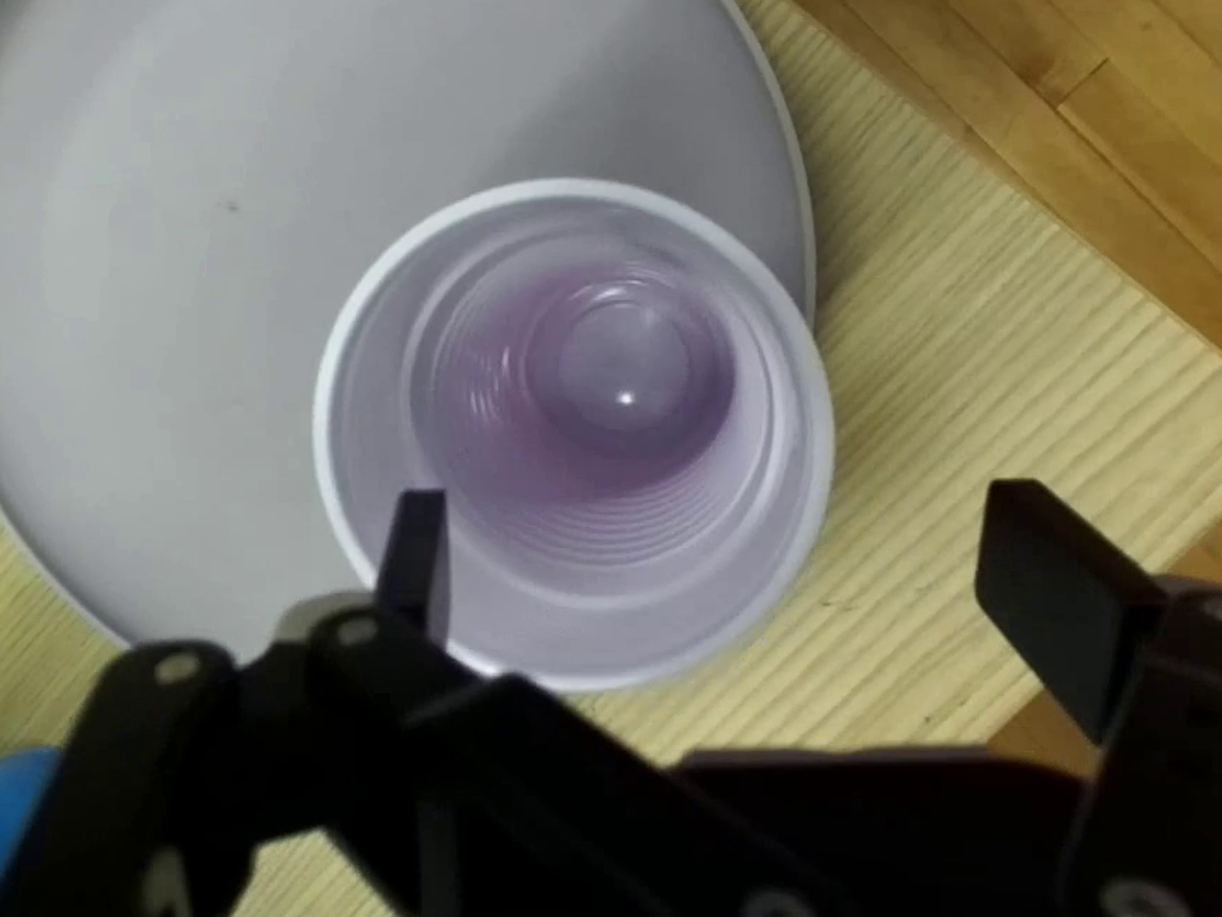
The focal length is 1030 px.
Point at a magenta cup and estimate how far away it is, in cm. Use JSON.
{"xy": [573, 376], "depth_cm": 28.0}
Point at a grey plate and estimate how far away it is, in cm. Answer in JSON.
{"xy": [254, 80], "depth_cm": 30.8}
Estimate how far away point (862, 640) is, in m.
0.300
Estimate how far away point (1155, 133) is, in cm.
91.7
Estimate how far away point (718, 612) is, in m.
0.185
